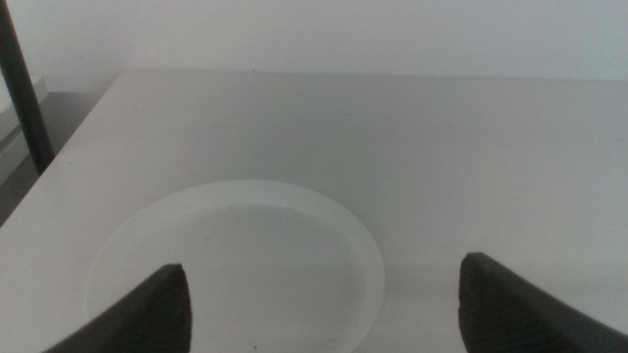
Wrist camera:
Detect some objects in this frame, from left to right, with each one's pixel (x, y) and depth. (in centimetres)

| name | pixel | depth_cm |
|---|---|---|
| black pole | [15, 73] | 37.1 |
| white plate | [272, 267] | 32.2 |

